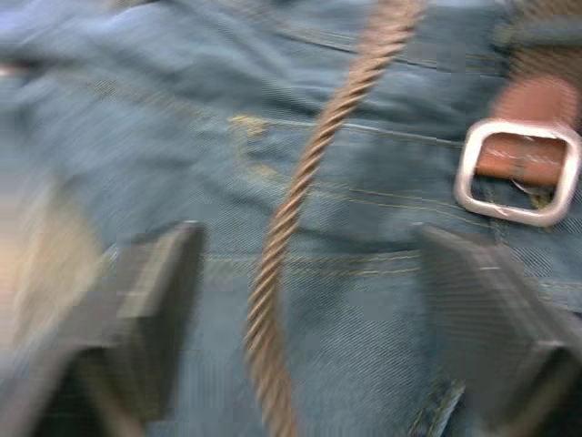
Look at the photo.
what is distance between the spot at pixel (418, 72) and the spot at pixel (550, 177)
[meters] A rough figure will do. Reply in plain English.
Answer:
The estimated distance from the spot at pixel (550, 177) to the spot at pixel (418, 72) is 0.10 meters.
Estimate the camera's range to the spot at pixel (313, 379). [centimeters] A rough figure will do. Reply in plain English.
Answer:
The distance from the camera to the spot at pixel (313, 379) is 16 centimeters.
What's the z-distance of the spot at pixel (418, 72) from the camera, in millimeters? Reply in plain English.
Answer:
The spot at pixel (418, 72) sits 213 millimeters from the camera.
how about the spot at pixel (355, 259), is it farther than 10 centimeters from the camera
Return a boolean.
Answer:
true
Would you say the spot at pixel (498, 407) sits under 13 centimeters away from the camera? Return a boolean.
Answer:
true
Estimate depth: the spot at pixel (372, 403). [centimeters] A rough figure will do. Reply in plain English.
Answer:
The z-distance from the camera to the spot at pixel (372, 403) is 16 centimeters.
